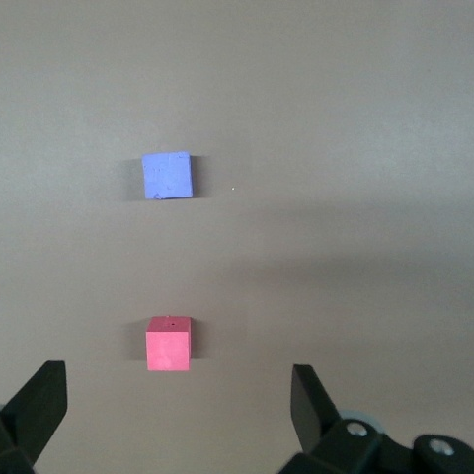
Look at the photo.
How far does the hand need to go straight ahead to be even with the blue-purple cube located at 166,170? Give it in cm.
35 centimeters.
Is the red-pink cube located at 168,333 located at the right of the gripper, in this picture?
No.
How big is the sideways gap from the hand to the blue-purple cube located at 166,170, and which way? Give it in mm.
39 millimeters to the left.
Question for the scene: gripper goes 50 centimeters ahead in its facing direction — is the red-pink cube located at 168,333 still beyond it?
No.
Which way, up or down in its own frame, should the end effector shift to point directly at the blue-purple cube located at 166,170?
Up.
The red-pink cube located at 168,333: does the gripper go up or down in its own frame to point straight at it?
Down.
